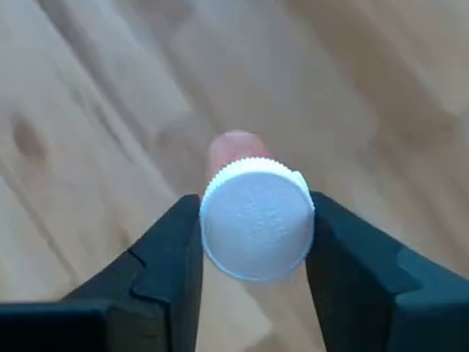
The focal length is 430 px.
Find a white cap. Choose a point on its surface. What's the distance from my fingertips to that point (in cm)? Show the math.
Where the fingertips would meet: at (254, 211), depth: about 10.9 cm
White cap: at (256, 208), depth: about 9.0 cm
Forward = object depth - fingertip depth = 9.0 - 10.9 = -1.9 cm
Right of the fingertips: about -0.1 cm
Down from the fingertips: about -0.4 cm
Total distance = sqrt(forward^2 + right^2 + down^2) = sqrt((-1.9)^2 + (-0.1)^2 + (-0.4)^2) = 1.9 cm
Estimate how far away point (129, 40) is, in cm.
29.8
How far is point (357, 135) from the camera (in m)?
0.269
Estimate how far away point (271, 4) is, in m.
0.284
